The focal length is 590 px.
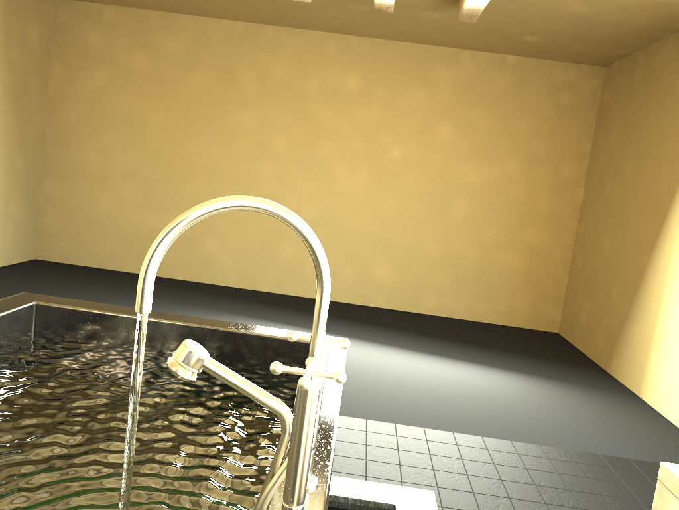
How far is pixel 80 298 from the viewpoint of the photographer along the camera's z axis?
4849 mm

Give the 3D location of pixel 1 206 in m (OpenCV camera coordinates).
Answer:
(-3.16, -0.37, 5.49)

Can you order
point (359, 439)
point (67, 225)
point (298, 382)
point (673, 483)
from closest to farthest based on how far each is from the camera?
point (298, 382) < point (673, 483) < point (359, 439) < point (67, 225)

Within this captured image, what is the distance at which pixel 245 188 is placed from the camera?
236 inches

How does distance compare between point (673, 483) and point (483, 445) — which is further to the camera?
point (483, 445)

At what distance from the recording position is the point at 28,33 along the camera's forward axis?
553 cm

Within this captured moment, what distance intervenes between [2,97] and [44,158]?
0.90 metres

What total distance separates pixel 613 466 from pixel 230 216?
4202 mm

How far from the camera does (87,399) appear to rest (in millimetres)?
1434

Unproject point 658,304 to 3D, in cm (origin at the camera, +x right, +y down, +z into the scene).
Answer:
(223, 41, 411)

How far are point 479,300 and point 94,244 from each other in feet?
13.2

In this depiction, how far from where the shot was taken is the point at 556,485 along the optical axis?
2695 mm

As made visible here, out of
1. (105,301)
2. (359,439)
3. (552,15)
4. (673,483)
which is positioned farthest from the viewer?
(105,301)

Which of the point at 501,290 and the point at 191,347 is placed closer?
the point at 191,347

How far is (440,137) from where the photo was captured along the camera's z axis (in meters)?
5.85

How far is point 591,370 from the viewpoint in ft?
15.5

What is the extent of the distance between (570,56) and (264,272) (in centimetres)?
362

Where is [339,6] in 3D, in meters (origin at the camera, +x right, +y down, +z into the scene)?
(0.00, -1.99, 4.88)

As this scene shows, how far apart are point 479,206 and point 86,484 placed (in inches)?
207

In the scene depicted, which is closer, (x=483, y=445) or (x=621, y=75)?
(x=483, y=445)

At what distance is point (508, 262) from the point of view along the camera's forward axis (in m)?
5.95

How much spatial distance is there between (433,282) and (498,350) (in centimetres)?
122

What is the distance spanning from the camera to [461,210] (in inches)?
233
